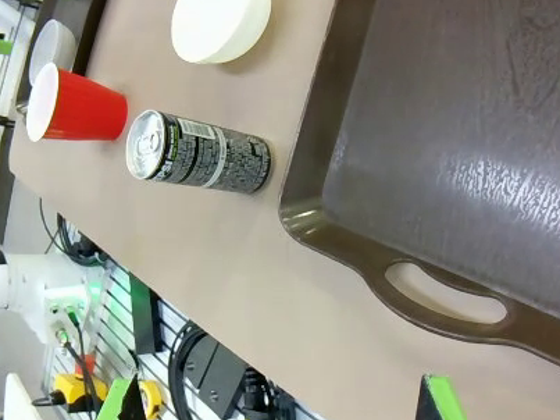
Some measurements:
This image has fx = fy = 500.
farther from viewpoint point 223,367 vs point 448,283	Point 223,367
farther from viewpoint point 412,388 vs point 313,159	Point 313,159
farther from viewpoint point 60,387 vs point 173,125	Point 60,387
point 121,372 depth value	0.84 m
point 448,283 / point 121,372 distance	0.70 m
